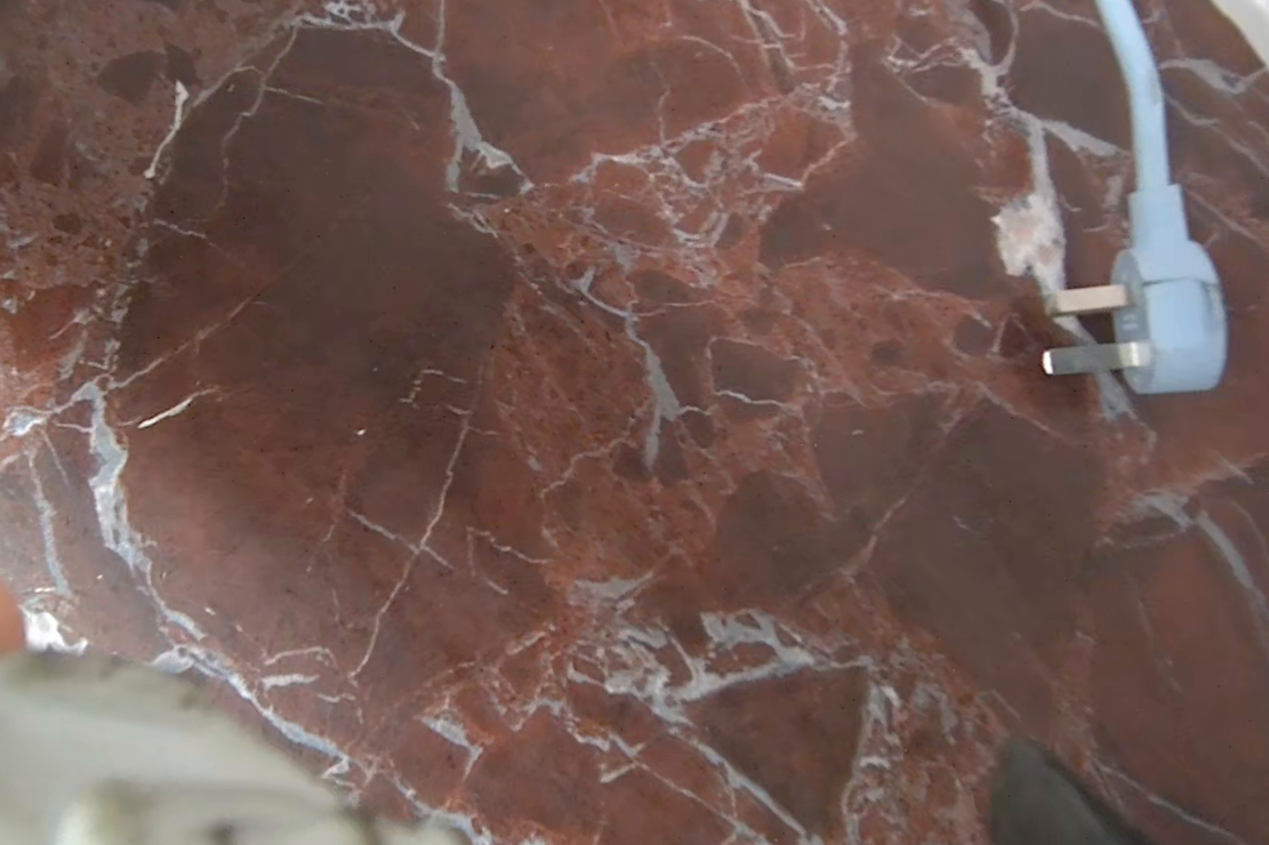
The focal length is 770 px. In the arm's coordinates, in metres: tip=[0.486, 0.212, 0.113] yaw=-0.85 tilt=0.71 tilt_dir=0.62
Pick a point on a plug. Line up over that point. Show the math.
Plug: pixel (1163, 294)
Going straight down, the gripper lands at: (570, 655)
Error right in the picture ≈ 0.144 m
Error up in the picture ≈ 0.082 m
Picture right, in the arm's axes = (cos(yaw), sin(yaw)) = (cos(-0.85), sin(-0.85)) = (0.660, -0.751)
Picture up, in the arm's axes = (-sin(yaw), cos(yaw)) = (0.751, 0.660)
Move = error right × picture right + error up × picture up = 0.144 × (0.660, -0.751) + 0.082 × (0.751, 0.660) = (0.157, -0.054) m
New position = tip + move = (0.486, 0.212) + (0.157, -0.054) = (0.643, 0.158) m
Length of the move = √(0.157² + (-0.054)²) = 0.166 m
Lined up before moving (within 0.02 m)? 0.166 ≥ 0.02, so no
